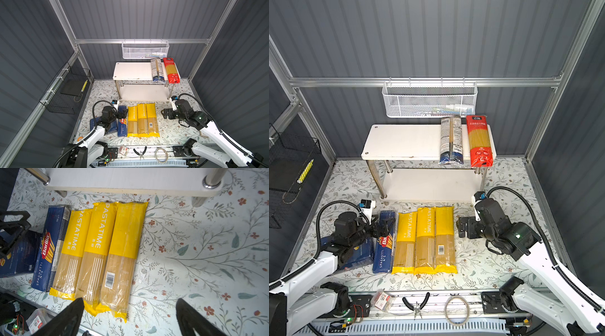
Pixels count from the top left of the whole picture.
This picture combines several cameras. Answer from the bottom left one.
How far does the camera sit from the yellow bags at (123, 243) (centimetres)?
25 centimetres
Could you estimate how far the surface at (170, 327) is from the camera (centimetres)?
22 centimetres
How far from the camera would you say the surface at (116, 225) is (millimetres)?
268 millimetres
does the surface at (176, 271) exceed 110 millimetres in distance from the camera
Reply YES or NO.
YES
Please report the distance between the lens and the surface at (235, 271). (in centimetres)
21 centimetres
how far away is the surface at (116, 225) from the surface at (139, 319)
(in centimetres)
24 centimetres
